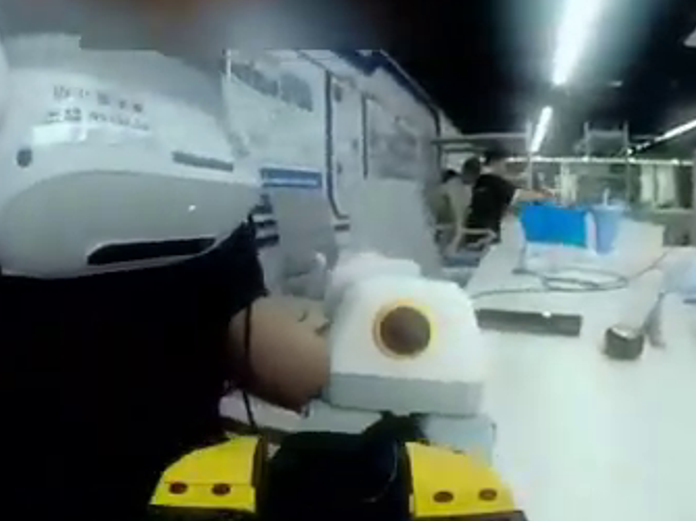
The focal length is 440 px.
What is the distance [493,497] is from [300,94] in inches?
112.07

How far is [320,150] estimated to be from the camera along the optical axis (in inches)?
114.21

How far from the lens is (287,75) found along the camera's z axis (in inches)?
100.13

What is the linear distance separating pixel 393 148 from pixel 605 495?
12.992 feet

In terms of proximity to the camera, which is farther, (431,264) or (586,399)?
(431,264)

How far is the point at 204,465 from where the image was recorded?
8.8cm

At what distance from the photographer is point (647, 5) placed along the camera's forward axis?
2537 mm

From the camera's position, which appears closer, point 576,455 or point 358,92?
point 576,455

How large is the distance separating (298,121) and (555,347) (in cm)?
244.2

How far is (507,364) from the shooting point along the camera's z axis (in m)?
0.463

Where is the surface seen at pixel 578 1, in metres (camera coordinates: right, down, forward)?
(1.837, -2.039, 2.687)

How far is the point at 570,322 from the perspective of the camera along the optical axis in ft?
1.848

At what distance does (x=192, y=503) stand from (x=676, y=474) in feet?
1.009

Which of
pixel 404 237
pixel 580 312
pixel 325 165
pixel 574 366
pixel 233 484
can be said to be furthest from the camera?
pixel 325 165

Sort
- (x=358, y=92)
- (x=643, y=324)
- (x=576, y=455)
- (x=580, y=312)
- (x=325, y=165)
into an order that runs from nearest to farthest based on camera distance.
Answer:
(x=576, y=455), (x=643, y=324), (x=580, y=312), (x=325, y=165), (x=358, y=92)

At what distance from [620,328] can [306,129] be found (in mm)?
2527

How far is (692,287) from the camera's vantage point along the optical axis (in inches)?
24.49

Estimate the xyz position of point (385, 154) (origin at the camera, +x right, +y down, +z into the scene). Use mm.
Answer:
(330, -931, 3788)

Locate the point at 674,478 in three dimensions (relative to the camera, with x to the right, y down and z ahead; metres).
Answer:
(0.219, 0.152, 0.209)

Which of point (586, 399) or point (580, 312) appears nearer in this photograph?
point (586, 399)

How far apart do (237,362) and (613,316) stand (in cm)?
57.0

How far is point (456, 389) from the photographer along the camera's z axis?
7.57 inches

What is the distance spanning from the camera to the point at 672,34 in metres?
2.819
